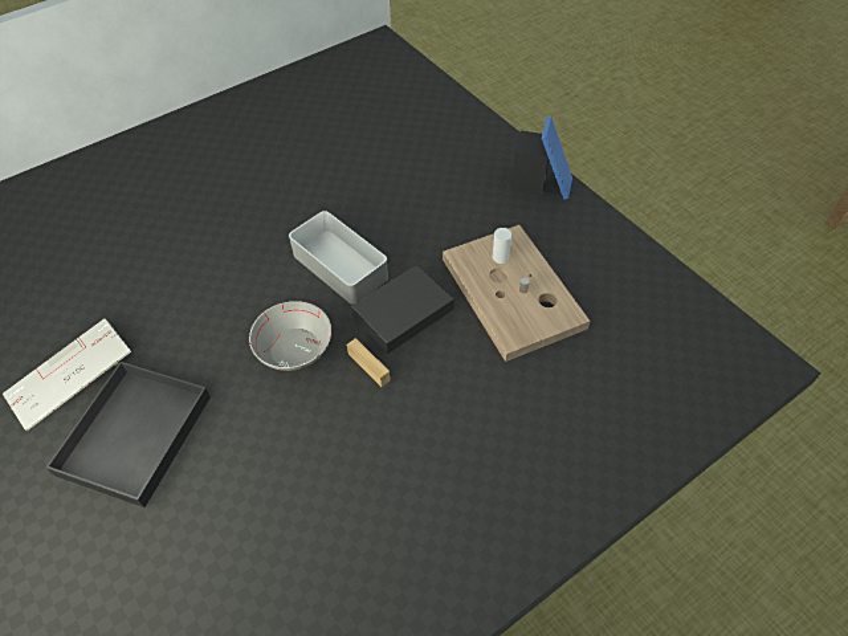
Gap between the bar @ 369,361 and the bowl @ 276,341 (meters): 0.023 m
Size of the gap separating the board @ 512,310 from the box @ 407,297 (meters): 0.025 m
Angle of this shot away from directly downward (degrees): 36 degrees
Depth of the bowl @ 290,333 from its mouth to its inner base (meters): 0.032 m
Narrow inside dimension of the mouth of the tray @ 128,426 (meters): 0.118 m
